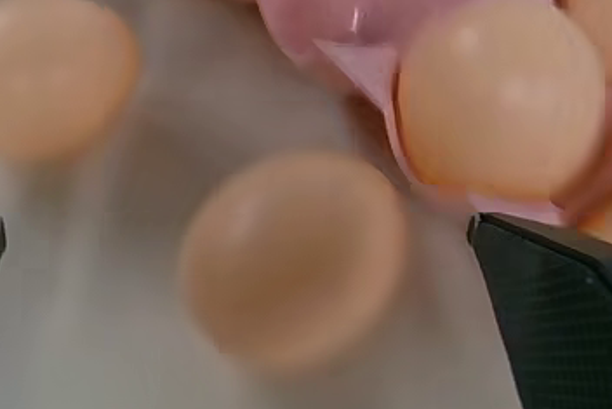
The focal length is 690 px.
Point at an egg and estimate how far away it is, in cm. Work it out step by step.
Pixel: (503, 80)
Edge pixels: (399, 86), (603, 108)
Size in pixels = √((603 - 399)² + (108 - 86)²) = 205 px
Real size ≈ 4.0 cm
Depth = focal length · real size / size in pixels = 690 · 4.0 / 205 = 13.5 cm
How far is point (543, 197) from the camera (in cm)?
13.6
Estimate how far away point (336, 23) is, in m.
0.18
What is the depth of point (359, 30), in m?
0.18
